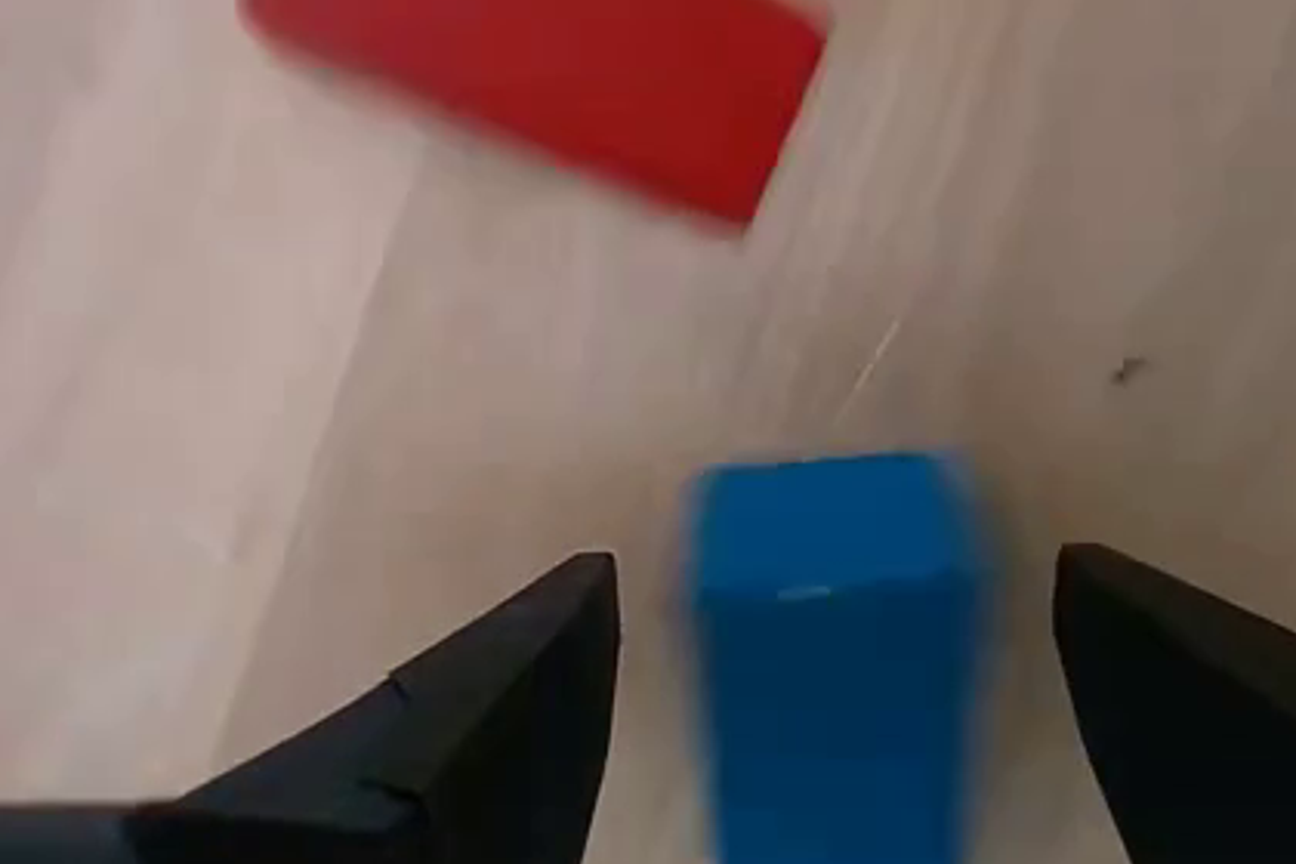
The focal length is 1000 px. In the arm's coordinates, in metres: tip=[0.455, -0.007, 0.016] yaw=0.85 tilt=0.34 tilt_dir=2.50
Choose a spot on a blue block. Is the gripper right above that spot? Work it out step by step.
Blue block: pixel (828, 702)
Where the gripper would land: (828, 610)
Error right in the picture: about -0.001 m
Error up in the picture: about -0.010 m
Picture right, in the arm's axes = (cos(yaw), sin(yaw)) = (cos(0.85), sin(0.85)) = (0.660, 0.751)
Picture up, in the arm's axes = (-sin(yaw), cos(yaw)) = (-0.751, 0.660)
Move = error right * picture right + error up * picture up = -0.001 * (0.660, 0.751) + (-0.010) * (-0.751, 0.660) = (0.007, -0.007) m
Goal = tip + move = (0.455, -0.007) + (0.007, -0.007) = (0.462, -0.014) m
Distance to move = sqrt(0.007^2 + (-0.007)^2) = 0.010 m
Lined up (within 0.02 m)? 0.010 < 0.02, so yes
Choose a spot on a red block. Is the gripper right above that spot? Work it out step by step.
Red block: pixel (538, 32)
Where the gripper would land: (828, 610)
Error right in the picture: about -0.032 m
Error up in the picture: about 0.062 m
Picture right, in the arm's axes = (cos(yaw), sin(yaw)) = (cos(0.85), sin(0.85)) = (0.660, 0.751)
Picture up, in the arm's axes = (-sin(yaw), cos(yaw)) = (-0.751, 0.660)
Move = error right * picture right + error up * picture up = -0.032 * (0.660, 0.751) + 0.062 * (-0.751, 0.660) = (-0.068, 0.017) m
Goal = tip + move = (0.455, -0.007) + (-0.068, 0.017) = (0.387, 0.010) m
Distance to move = sqrt((-0.068)^2 + 0.017^2) = 0.070 m
Lined up (within 0.02 m)? 0.070 >= 0.02, so no
